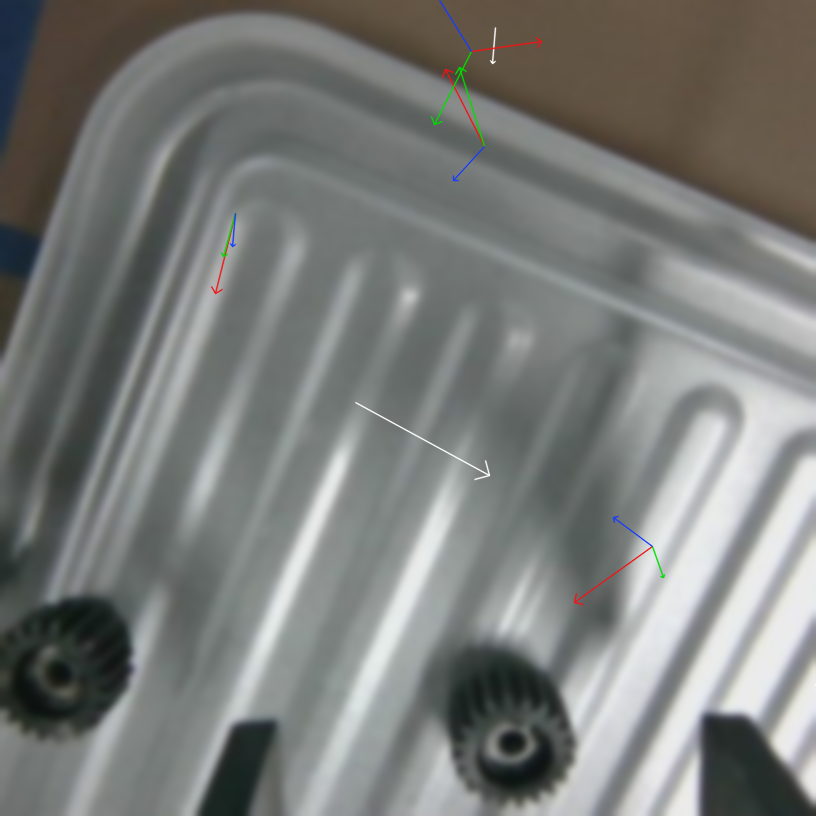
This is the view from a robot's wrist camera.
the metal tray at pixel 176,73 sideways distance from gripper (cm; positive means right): -4.9
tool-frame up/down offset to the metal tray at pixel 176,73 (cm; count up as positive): 11.1
